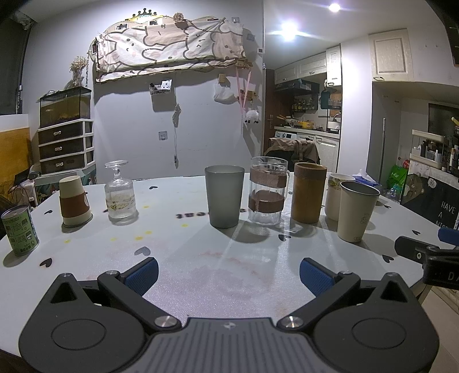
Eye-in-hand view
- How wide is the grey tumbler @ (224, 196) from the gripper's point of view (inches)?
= 2.6
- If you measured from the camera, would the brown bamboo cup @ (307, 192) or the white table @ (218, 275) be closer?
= white table
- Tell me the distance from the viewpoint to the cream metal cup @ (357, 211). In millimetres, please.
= 334
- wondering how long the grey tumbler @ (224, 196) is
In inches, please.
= 5.0
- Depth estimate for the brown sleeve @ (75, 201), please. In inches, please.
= 15.2
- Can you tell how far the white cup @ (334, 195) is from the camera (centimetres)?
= 42.8
